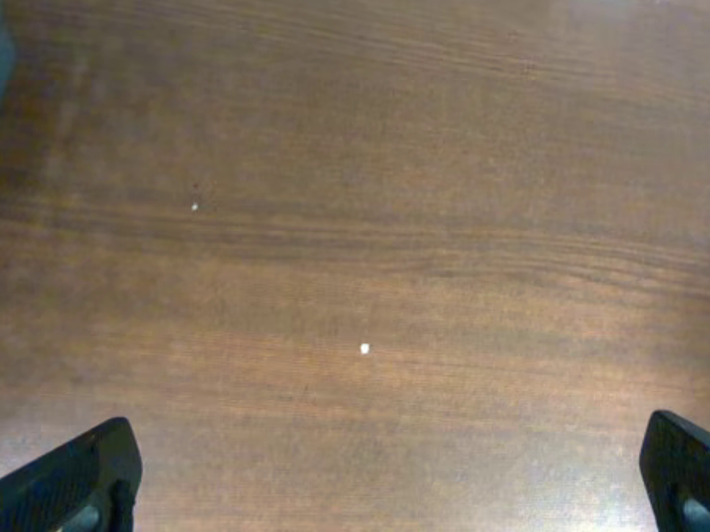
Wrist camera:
> what's the real distance the spot at pixel 696,250 to the spot at pixel 228,211
35.2cm
> closer to camera: the spot at pixel 346,468 or the spot at pixel 498,83?
the spot at pixel 346,468
> Please give distance of the spot at pixel 498,83 from the spot at pixel 346,468.
30.5cm
> Quick one: depth of the spot at pixel 696,250?
37.4cm
> The spot at pixel 223,21 and the spot at pixel 76,43: distance?
10.5cm
